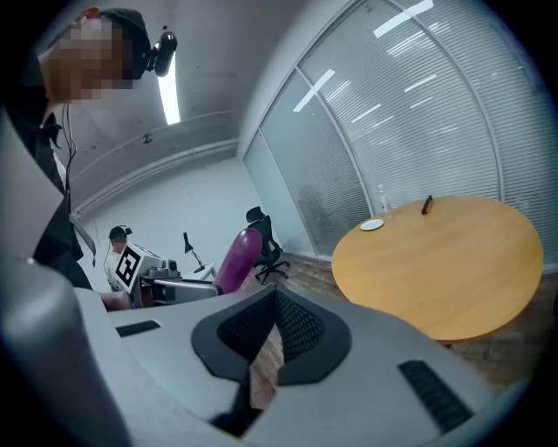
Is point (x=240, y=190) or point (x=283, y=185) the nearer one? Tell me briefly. Should be point (x=283, y=185).
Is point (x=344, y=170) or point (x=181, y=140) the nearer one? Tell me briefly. Should be point (x=344, y=170).
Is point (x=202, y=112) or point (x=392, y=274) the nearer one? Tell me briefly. Should be point (x=392, y=274).
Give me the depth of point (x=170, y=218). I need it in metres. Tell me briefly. Looks like 2.29 m.
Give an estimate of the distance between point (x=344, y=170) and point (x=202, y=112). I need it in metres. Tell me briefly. Around 2.80 m, point to point.
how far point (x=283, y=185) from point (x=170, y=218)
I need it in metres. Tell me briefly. Roughly 2.39 m in a straight line.
